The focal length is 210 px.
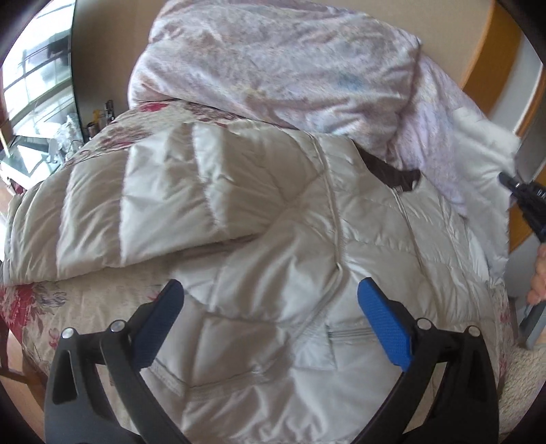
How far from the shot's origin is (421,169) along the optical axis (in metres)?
0.423

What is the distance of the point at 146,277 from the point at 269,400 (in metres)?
0.152

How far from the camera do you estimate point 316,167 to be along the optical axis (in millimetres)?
310

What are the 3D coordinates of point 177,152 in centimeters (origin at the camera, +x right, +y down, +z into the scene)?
(-10.8, -8.1, 21.5)

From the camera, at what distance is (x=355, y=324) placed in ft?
0.466

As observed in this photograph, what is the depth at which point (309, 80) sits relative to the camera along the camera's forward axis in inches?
14.86

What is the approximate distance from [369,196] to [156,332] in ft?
0.976

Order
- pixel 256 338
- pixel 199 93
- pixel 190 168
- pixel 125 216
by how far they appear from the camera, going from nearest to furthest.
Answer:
1. pixel 256 338
2. pixel 125 216
3. pixel 190 168
4. pixel 199 93

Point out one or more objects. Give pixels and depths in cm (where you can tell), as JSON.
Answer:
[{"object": "pale grey quilted puffer jacket", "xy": [273, 246], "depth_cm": 18.4}, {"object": "wooden-framed wardrobe", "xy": [491, 51]}, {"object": "window", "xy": [34, 85]}, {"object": "crumpled lilac duvet", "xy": [280, 65], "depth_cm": 36.8}, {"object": "floral bedspread", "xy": [41, 307]}]

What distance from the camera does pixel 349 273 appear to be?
17.6cm

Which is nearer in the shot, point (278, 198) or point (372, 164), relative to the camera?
point (278, 198)

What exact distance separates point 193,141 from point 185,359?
229 mm

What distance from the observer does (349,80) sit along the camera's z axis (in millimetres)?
359

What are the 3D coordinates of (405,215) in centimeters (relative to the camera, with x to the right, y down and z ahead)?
(20.4, -1.3, 27.6)

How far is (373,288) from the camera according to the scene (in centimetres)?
9.5

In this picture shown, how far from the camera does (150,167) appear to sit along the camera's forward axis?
0.660 ft

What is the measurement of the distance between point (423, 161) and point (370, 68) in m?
0.261

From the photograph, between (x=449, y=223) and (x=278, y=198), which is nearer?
(x=278, y=198)
